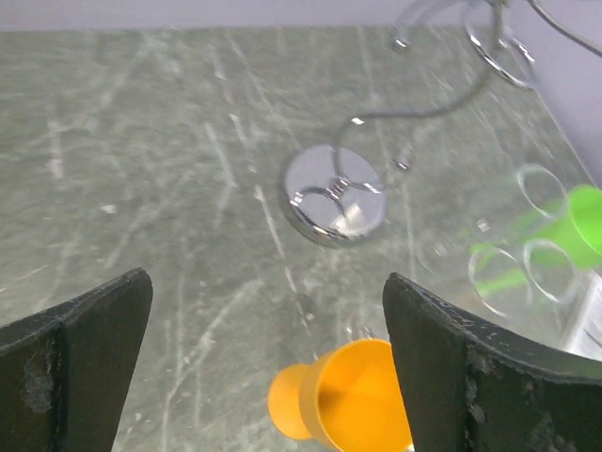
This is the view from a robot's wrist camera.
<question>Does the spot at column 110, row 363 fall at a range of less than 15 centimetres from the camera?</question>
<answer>Yes</answer>
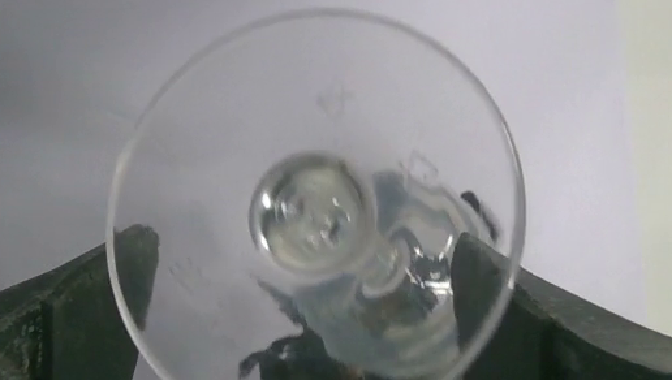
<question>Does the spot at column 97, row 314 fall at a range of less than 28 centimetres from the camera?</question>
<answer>Yes</answer>
